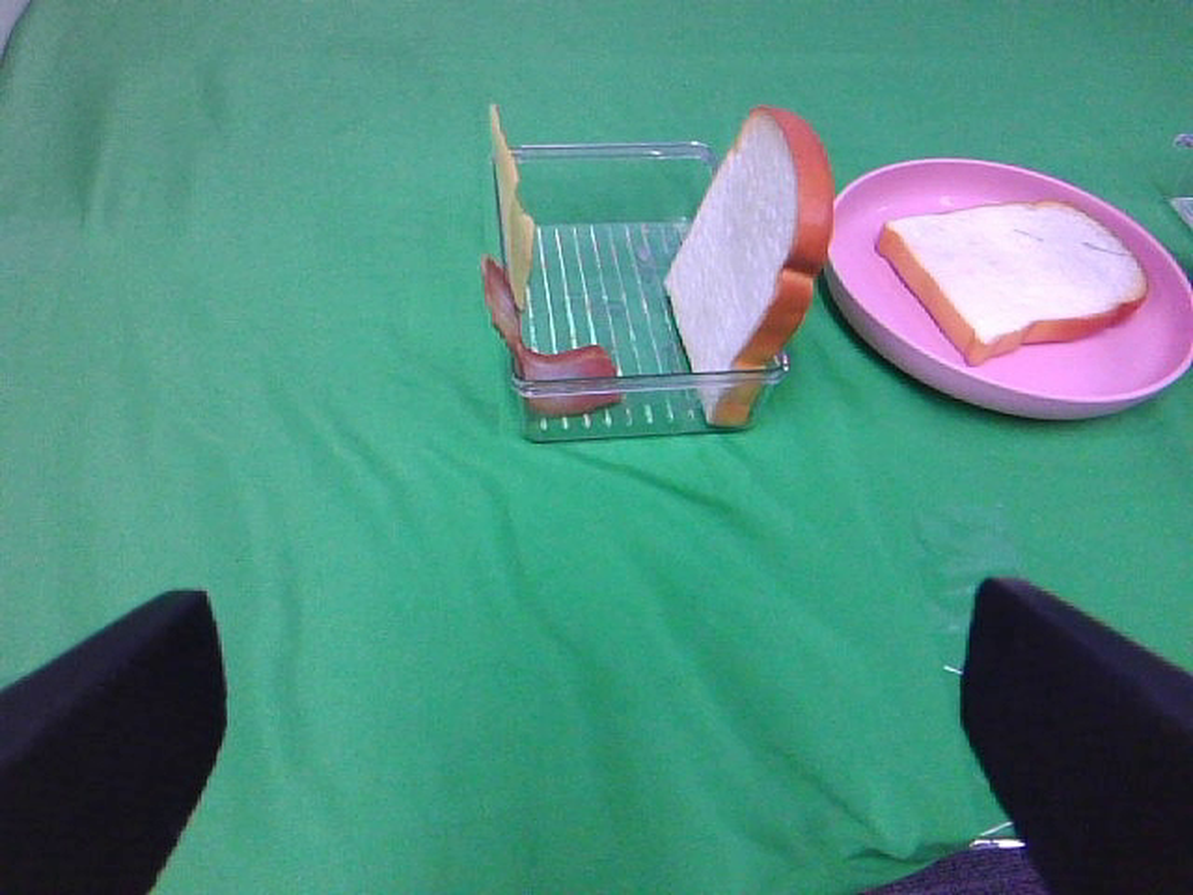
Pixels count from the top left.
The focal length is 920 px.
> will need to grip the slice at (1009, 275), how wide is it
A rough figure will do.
13 cm.
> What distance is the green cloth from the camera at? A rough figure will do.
39 cm.
